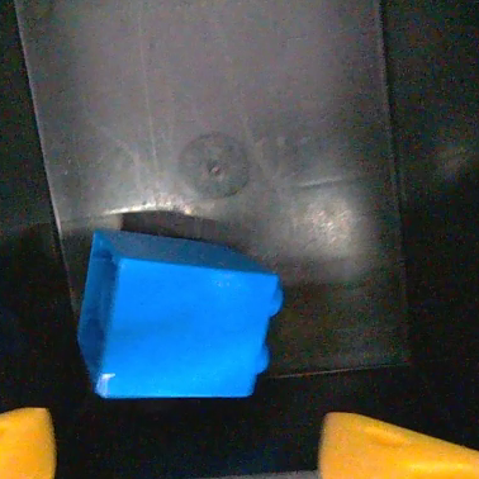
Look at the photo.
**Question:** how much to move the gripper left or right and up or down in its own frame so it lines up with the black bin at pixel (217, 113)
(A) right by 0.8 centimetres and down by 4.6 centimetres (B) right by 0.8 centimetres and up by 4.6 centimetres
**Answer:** (B) right by 0.8 centimetres and up by 4.6 centimetres

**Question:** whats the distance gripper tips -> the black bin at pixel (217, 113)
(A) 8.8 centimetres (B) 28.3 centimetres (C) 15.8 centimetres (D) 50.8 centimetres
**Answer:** (A) 8.8 centimetres

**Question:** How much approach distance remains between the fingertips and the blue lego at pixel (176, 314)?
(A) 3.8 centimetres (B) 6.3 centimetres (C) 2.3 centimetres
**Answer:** (C) 2.3 centimetres

